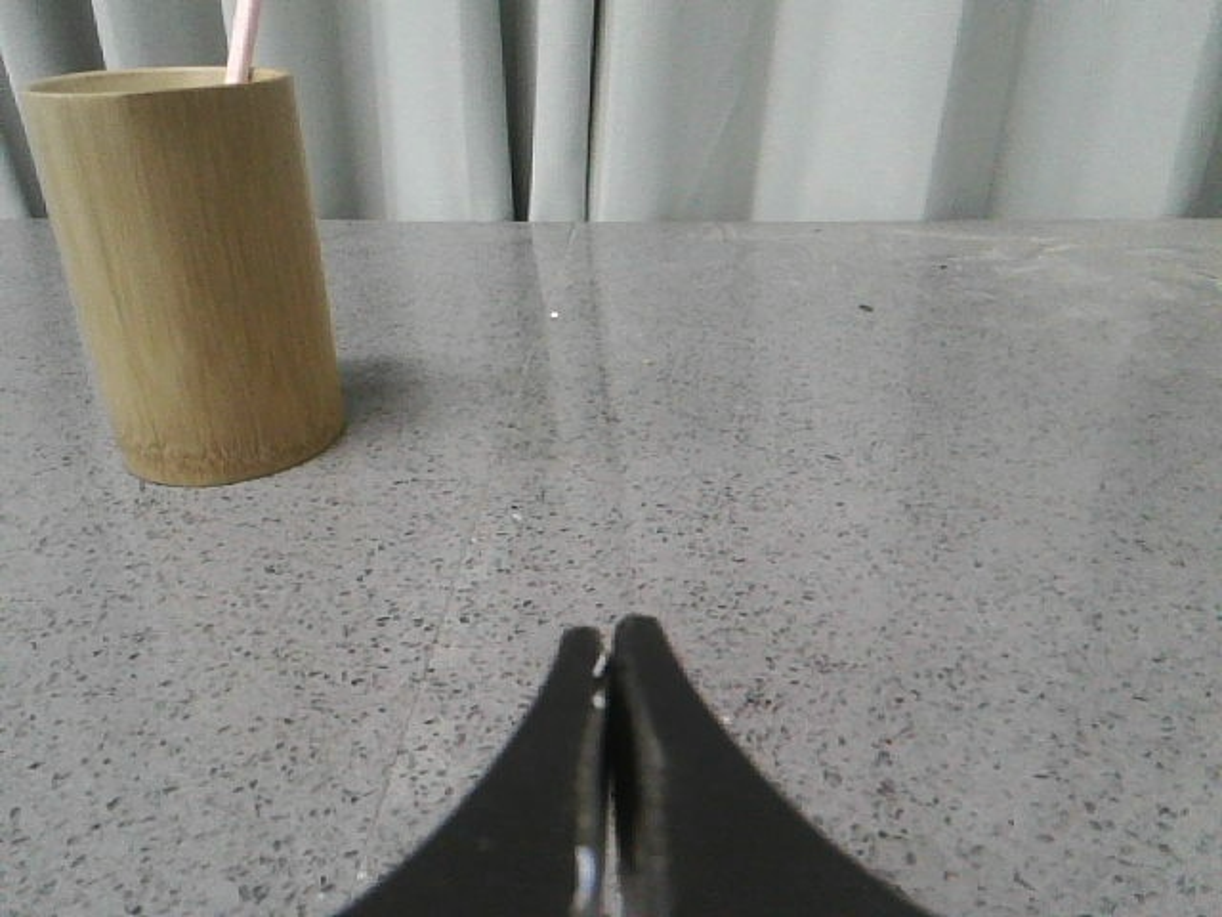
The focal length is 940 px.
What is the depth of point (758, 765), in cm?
21.0
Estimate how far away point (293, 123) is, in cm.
30.4
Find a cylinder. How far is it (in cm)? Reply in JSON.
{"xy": [189, 266], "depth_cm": 29.1}
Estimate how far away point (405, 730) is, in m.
0.220
